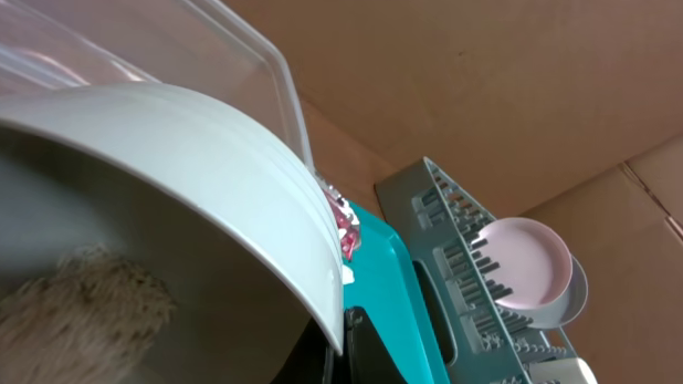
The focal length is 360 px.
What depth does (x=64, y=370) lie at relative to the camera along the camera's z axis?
0.385 ft

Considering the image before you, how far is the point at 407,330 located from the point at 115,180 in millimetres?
424

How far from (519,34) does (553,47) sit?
0.284ft

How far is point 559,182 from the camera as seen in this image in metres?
1.06

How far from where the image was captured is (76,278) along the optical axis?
0.13 meters

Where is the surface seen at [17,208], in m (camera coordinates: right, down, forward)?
(-0.099, 0.005, 0.108)

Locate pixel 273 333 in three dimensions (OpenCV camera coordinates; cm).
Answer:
(-2.4, 4.9, 12.5)

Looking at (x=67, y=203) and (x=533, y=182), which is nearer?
(x=67, y=203)

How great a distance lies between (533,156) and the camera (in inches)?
36.44

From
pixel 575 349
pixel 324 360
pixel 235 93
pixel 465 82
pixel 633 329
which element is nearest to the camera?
pixel 324 360

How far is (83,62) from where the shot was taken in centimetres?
29.0

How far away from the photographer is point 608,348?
38.61 inches

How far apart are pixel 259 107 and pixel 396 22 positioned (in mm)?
322

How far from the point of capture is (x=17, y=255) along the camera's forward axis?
4.50 inches

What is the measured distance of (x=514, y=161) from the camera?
0.92 meters

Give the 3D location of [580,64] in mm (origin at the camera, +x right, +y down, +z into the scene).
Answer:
(470, -250, 702)

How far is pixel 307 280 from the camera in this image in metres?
0.07

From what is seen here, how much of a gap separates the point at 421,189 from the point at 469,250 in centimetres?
12.9

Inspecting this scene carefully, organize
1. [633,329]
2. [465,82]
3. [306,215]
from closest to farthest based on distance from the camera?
[306,215]
[465,82]
[633,329]

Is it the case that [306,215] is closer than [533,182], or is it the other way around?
[306,215]

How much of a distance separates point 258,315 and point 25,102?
0.09 metres

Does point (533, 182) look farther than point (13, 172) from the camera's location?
Yes

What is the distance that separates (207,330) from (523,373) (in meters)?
0.43
